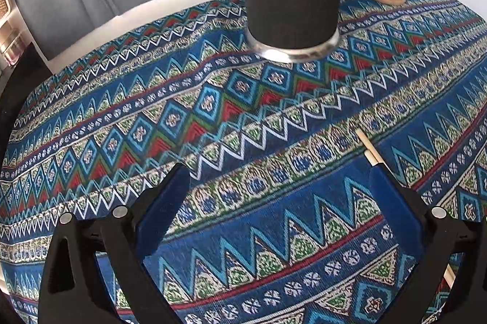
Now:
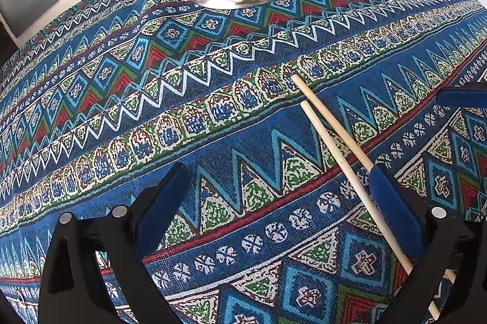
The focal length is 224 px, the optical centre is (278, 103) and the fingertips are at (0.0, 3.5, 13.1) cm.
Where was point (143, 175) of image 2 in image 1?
[232, 219]
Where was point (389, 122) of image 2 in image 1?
[431, 164]
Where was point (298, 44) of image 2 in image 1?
[359, 100]
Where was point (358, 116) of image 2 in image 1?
[408, 162]
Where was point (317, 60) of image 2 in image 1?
[374, 114]
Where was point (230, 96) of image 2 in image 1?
[307, 149]
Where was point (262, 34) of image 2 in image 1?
[326, 90]
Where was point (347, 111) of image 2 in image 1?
[400, 158]
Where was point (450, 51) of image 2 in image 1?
[476, 94]
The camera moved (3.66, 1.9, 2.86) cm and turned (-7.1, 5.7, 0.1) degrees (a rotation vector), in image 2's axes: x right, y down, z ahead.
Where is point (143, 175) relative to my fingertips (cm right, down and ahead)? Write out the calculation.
Same point in image 1: (232, 219)
Lens distortion: too large to triangulate
Depth ~ 11.1 cm
Right of the camera ~ -8.1 cm
Down from the camera ~ 4.3 cm
From the fingertips = (right, down, depth) - fingertips = (-8.1, 4.3, 11.1) - (0.0, 3.5, 13.1) = (-8.1, 0.8, -2.0) cm
Between the fingers? no
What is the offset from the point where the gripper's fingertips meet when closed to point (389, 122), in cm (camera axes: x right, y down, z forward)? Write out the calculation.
Same point in image 1: (431, 164)
Lens distortion: too large to triangulate
Depth ~ 13.7 cm
Right of the camera ~ 7.5 cm
Down from the camera ~ 1.3 cm
From the fingertips = (right, down, depth) - fingertips = (7.5, 1.3, 13.7) - (0.0, 3.5, 13.1) = (7.5, -2.2, 0.6) cm
Between the fingers? no
